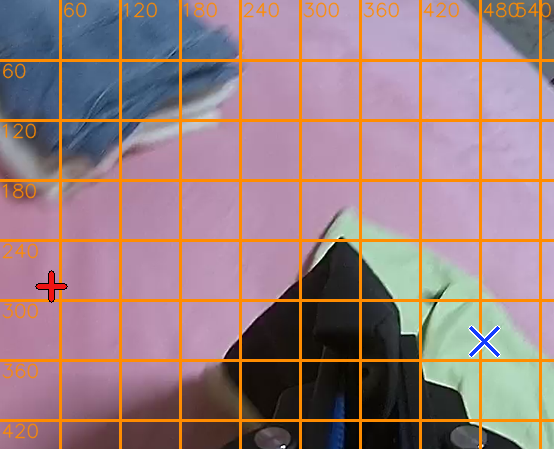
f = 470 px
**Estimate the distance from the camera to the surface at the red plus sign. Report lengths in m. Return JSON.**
{"estimate_m": 0.382}

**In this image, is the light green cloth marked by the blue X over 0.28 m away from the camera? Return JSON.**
{"estimate": true}

